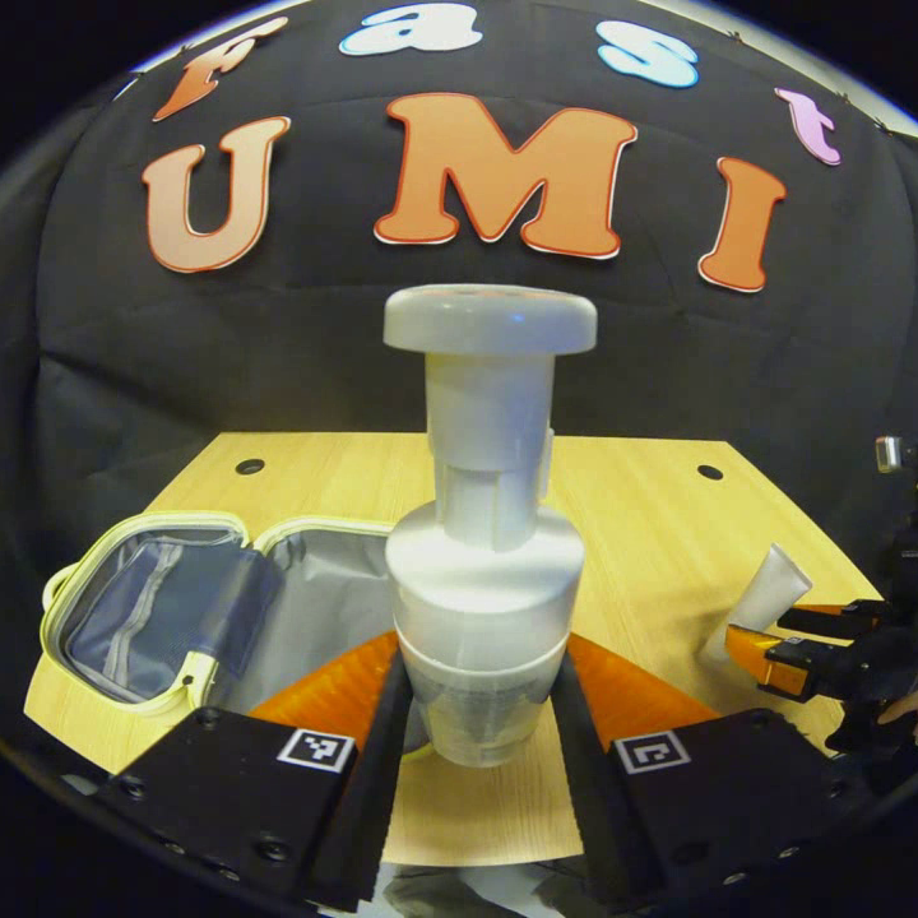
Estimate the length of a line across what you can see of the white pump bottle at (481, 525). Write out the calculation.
Physical size: about 4.4 cm
Edge pixels: (399, 521), (576, 530)
Apparent size = sqrt((576 - 399)^2 + (530 - 521)^2) = 177 px
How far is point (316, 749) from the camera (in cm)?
6.1
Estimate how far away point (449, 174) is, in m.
0.438
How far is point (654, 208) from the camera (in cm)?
49.1
